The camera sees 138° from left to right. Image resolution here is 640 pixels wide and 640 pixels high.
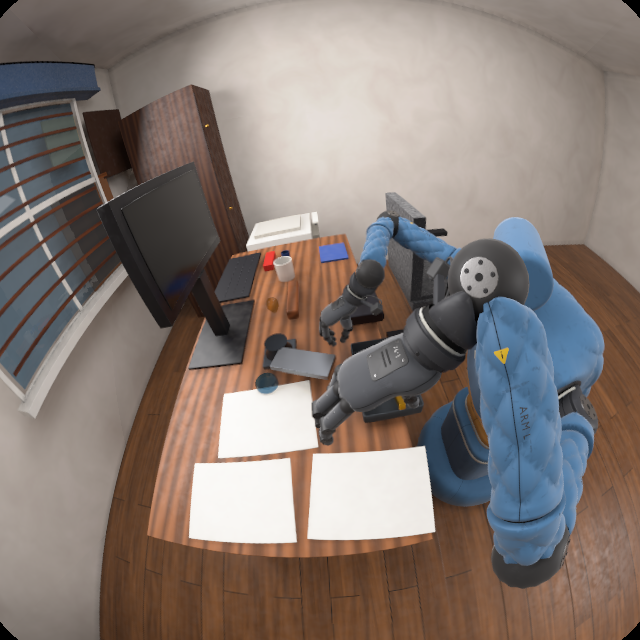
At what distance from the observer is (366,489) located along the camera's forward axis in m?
0.515

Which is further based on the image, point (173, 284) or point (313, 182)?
point (313, 182)

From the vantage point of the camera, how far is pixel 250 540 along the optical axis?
44.5 centimetres

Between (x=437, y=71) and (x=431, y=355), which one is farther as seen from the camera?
(x=437, y=71)

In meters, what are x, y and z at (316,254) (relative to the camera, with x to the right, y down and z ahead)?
(-0.019, -0.349, 1.387)

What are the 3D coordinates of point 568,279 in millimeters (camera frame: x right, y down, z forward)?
(2722, -444, 1976)

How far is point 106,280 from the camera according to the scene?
1.382m

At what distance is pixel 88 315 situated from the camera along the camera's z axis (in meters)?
1.103

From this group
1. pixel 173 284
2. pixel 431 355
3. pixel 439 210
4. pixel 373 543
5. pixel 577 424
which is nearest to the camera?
pixel 431 355

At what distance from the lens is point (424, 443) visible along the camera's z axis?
107.8cm

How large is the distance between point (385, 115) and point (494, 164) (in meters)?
1.237

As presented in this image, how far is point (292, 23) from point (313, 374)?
8.276ft

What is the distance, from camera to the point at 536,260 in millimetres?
308

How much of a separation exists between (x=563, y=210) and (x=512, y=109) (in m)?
1.559

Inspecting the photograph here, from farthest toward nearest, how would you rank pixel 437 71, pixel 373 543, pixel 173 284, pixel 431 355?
1. pixel 437 71
2. pixel 173 284
3. pixel 373 543
4. pixel 431 355

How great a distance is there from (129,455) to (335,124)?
9.794 ft

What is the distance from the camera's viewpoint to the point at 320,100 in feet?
5.344

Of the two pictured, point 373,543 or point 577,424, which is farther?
point 373,543

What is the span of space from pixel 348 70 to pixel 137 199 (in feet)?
6.786

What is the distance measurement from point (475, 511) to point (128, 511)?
77.85 inches

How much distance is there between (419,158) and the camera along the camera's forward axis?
1.970 metres

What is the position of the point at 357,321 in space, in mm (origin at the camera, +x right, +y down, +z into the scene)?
(131, 5, 917)

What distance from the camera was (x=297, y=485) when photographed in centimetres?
54.9
